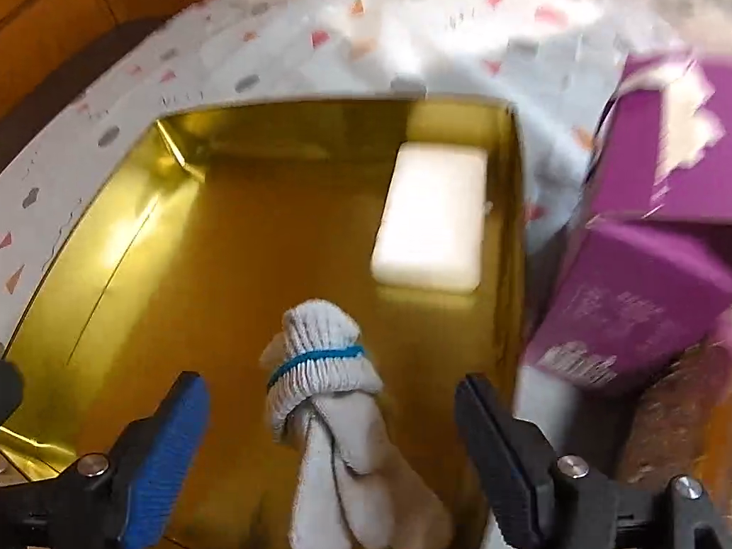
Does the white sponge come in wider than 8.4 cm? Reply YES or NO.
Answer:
NO
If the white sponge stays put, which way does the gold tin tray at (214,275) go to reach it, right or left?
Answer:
Right
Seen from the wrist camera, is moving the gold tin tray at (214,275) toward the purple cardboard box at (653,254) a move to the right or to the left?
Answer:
Right
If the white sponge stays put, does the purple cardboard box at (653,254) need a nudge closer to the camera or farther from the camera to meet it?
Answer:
Farther
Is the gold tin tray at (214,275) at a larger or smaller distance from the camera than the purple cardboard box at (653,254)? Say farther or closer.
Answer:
Farther
